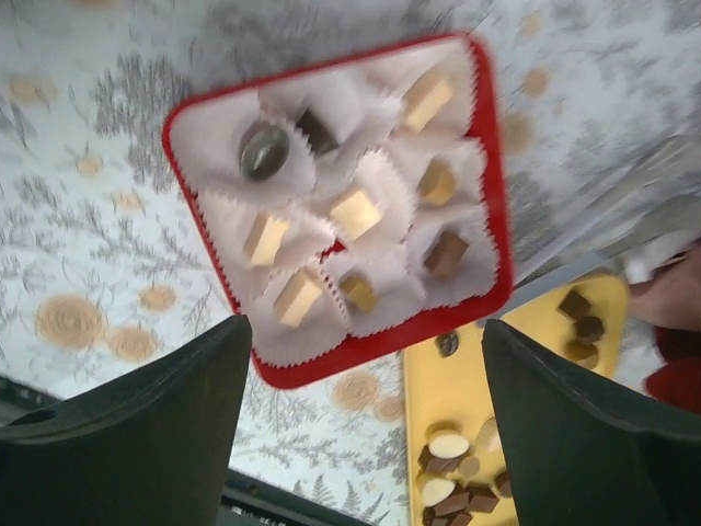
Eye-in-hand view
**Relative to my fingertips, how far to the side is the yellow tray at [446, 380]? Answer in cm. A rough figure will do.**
6 cm to the right

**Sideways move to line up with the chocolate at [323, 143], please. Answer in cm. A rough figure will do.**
3 cm to the left

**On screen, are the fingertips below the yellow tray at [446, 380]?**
No

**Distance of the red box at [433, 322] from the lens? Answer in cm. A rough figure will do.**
About 34 cm

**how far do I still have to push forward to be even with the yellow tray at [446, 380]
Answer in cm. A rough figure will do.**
About 11 cm

